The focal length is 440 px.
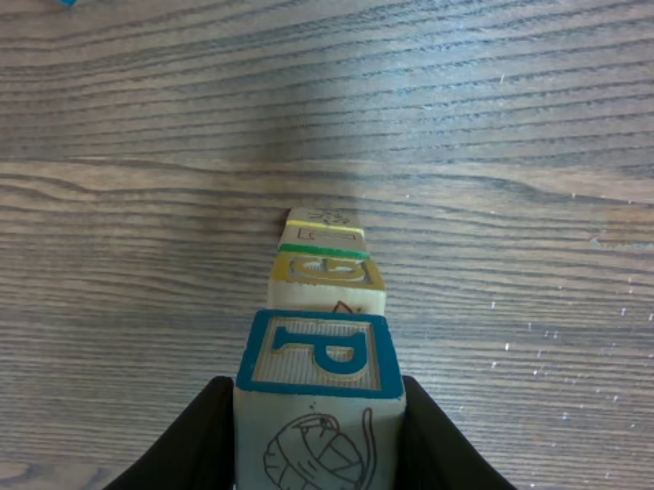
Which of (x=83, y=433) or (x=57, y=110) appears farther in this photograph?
(x=83, y=433)

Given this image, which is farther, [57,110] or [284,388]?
[57,110]

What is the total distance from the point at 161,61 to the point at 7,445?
0.705 ft

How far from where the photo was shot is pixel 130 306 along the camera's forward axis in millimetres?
207

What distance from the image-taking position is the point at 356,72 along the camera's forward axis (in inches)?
7.25

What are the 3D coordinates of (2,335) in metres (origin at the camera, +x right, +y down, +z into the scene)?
(-0.162, 0.045, 0.210)

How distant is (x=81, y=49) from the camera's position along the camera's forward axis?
18.0 cm

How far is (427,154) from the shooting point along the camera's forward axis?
0.192 meters

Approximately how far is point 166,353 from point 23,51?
149 millimetres

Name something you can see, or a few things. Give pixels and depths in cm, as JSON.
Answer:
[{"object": "top cube", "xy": [320, 358], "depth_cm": 8.6}]

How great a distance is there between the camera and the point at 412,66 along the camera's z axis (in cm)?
18.4

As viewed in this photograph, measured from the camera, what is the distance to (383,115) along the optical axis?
18.8cm

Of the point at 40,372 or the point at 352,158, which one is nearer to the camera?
the point at 352,158

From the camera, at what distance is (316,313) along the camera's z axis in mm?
101

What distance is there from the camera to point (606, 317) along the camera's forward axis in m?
0.211

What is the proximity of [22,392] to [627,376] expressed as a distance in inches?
11.83

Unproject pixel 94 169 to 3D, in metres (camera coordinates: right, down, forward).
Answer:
(-0.104, -0.034, 0.191)

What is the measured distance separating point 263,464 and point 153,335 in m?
0.150
